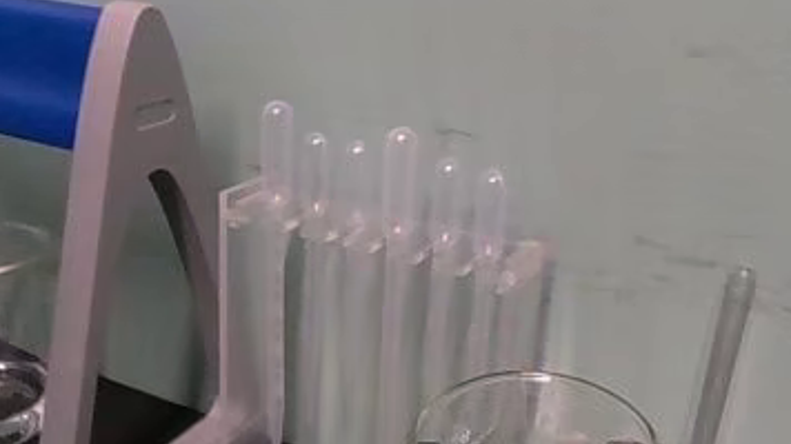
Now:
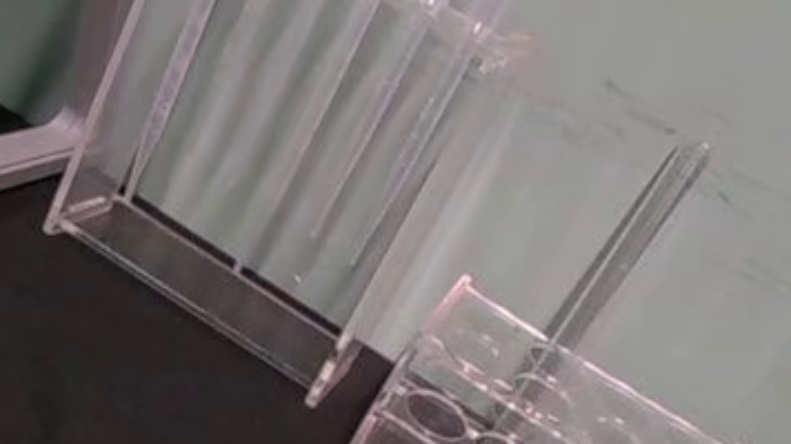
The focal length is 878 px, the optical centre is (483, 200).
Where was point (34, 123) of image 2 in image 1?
[202, 413]
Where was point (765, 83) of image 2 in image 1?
[778, 194]
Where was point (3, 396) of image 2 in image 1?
out of view
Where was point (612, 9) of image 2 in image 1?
[613, 175]
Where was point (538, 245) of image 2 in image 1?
[636, 401]
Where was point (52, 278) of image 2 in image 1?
out of view
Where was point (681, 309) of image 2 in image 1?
out of view
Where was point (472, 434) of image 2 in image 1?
out of view
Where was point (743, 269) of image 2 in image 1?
out of view
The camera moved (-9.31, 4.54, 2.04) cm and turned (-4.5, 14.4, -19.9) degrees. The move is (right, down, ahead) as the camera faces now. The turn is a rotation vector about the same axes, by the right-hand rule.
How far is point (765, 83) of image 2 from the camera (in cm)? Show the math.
In image 1: (778, 194)
Lens distortion: small
With the camera's turn undone = (778, 194) rotated by (4.5, -14.4, 19.9) degrees = (548, 187)
Shift in x = 548 − 765 = -217 px
Pixels from centre = 548 − 483 = 65 px
Depth = (focal length × move right − pixels from centre × move ahead) ÷ shift = (878 × (-9.31) − 65 × 2.04) ÷ (-217) = (-8174.18 − 132.6) ÷ (-217) = -8306.78 ÷ (-217) = 38.3 cm
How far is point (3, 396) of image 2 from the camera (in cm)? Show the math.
In image 1: out of view, so can't triangulate
Depth by eye ≈ 31.2 cm
